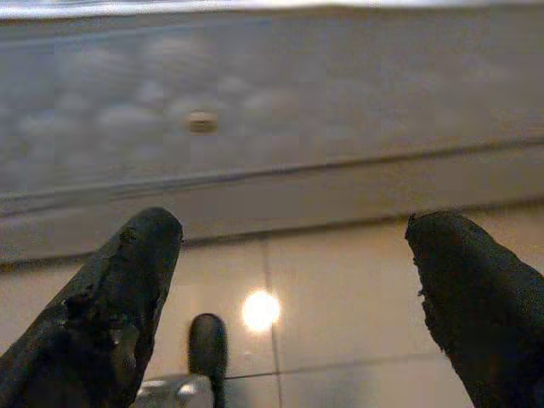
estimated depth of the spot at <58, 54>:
0.24 m
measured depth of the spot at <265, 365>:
0.62 m
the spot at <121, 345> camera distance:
0.06 m
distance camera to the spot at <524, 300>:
0.06 m
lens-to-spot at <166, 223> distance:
0.09 m
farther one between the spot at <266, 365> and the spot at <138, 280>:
the spot at <266, 365>
